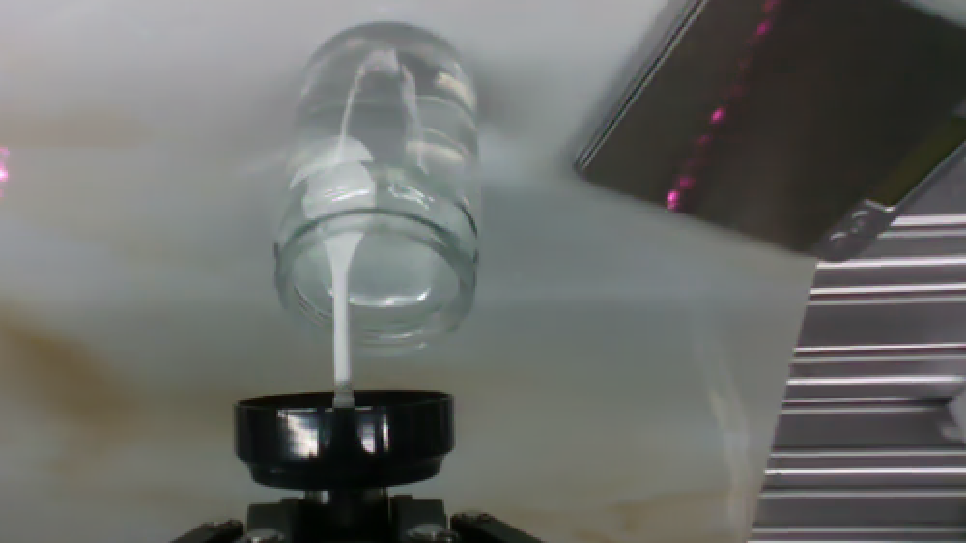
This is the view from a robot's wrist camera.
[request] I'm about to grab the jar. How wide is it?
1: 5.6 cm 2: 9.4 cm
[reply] 1: 5.6 cm
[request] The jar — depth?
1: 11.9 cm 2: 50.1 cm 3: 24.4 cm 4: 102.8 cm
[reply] 3: 24.4 cm
